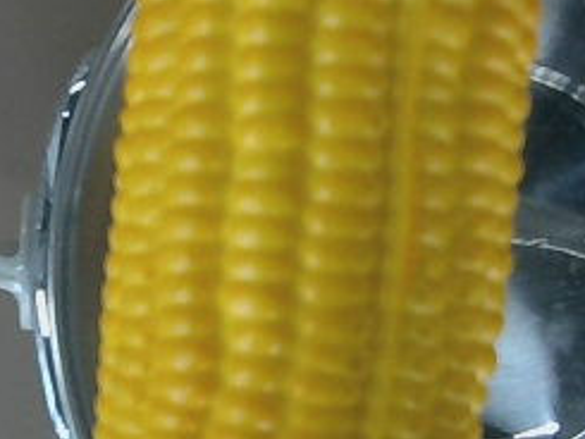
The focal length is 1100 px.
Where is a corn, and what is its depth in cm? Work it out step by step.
Location: (318, 158)
Endpoints: (107, 271), (499, 316)
Apparent size = √((499 - 107)² + (316 - 271)²) = 395 px
Physical size ≈ 4.9 cm
Distance = focal length × physical size / apparent size = 1100 × 4.9 / 395 = 13.6 cm
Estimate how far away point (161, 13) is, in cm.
13.8
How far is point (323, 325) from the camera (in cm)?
12.9
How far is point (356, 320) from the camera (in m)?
0.129
